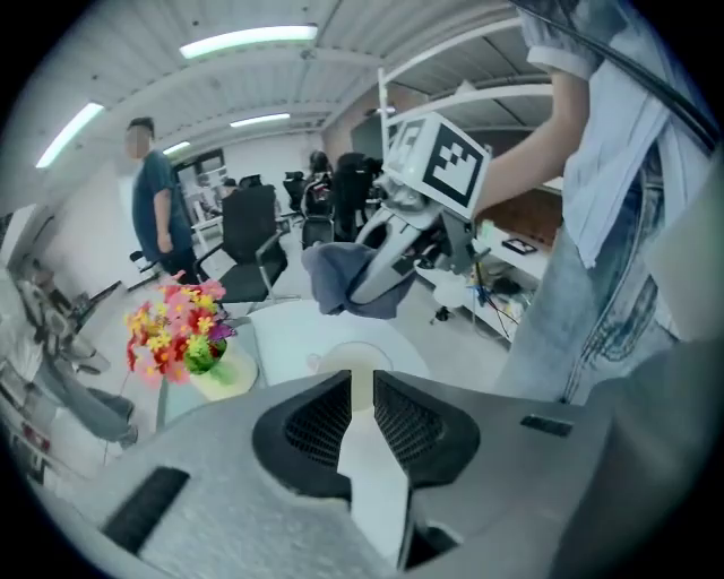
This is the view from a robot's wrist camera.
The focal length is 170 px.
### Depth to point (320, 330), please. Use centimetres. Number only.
33.9

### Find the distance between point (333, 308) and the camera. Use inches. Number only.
6.9

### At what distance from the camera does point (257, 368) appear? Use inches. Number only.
10.0

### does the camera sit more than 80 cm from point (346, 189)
yes

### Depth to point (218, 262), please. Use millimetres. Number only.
2285

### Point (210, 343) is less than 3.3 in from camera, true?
no

